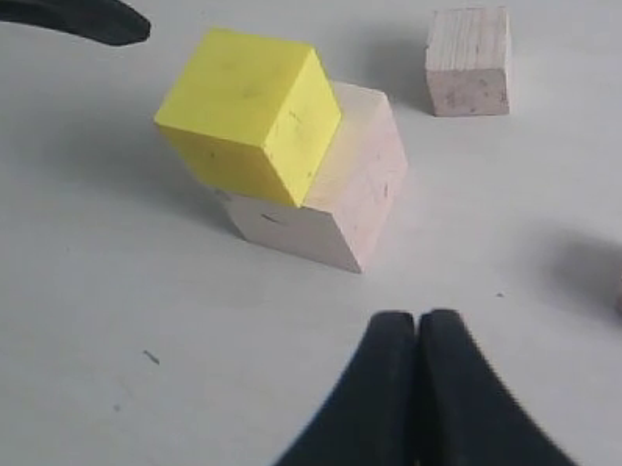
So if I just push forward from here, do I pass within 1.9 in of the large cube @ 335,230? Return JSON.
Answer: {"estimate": false}
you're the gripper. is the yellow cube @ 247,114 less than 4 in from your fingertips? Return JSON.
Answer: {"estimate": false}
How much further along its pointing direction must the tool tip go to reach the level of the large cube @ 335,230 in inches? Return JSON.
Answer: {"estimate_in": 10.7}
